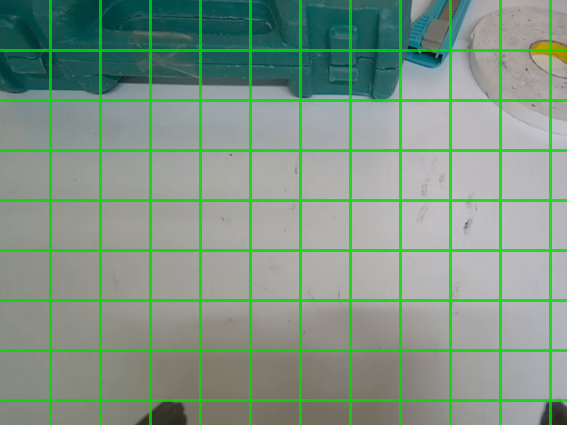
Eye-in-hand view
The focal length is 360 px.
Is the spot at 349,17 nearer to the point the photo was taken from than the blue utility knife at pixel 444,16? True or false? True
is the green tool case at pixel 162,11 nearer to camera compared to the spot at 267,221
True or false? False
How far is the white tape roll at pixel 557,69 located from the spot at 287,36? Around 20.0 centimetres, point to point.
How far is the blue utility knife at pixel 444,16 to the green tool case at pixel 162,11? About 19.1 centimetres.
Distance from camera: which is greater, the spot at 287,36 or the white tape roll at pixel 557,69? The white tape roll at pixel 557,69 is deeper.
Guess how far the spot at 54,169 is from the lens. Around 21.9 centimetres.
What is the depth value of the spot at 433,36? That's 23.2 centimetres.
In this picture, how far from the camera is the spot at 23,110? The depth is 24.7 centimetres.
